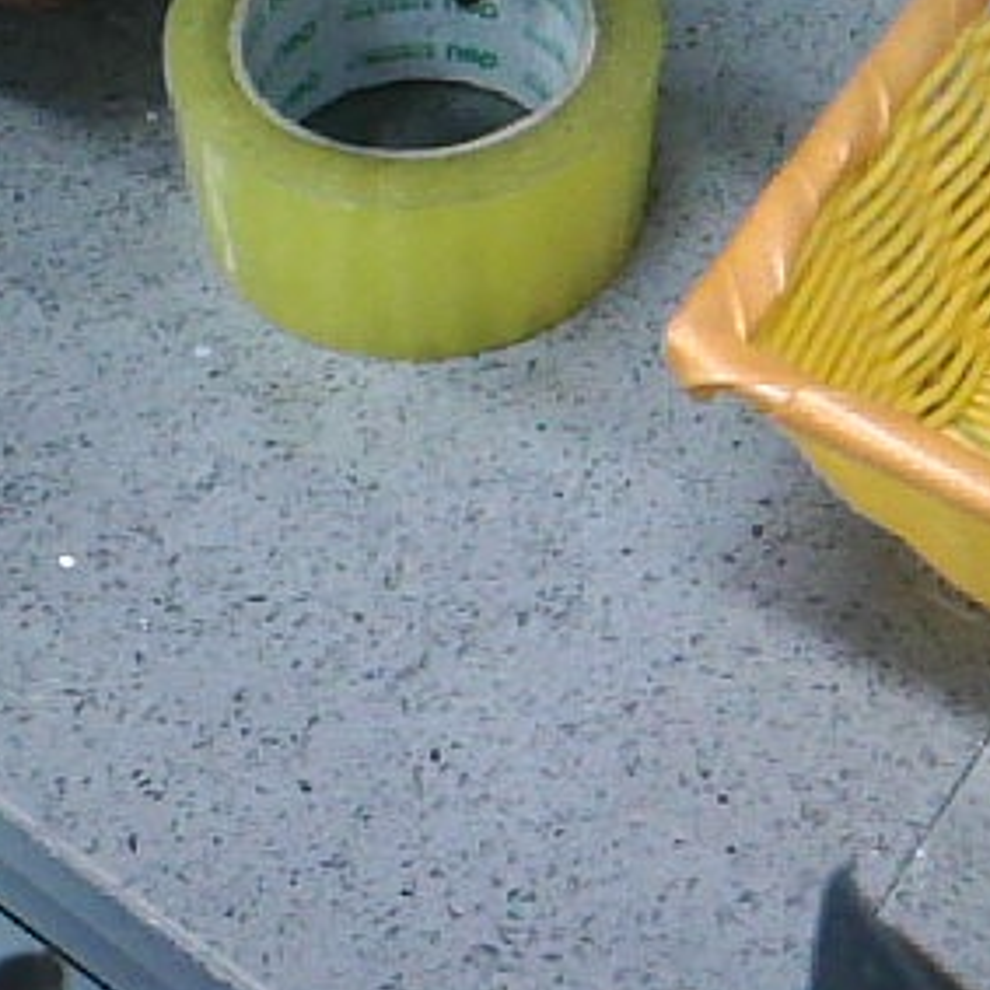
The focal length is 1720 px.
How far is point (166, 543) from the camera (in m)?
0.370
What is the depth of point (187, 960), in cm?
32.6
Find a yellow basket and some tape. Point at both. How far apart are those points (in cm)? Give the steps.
Yellow basket: pixel (970, 295), depth ≈ 35.3 cm
Tape: pixel (372, 250), depth ≈ 36.6 cm
Gap across the image ≈ 12.3 cm
Depth gap = 36.6 - 35.3 = 1.3 cm
Straight-line distance = √(gap across the image² + depth gap²) = √(12.3² + 1.3²) = 12.4 cm
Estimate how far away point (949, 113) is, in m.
0.345
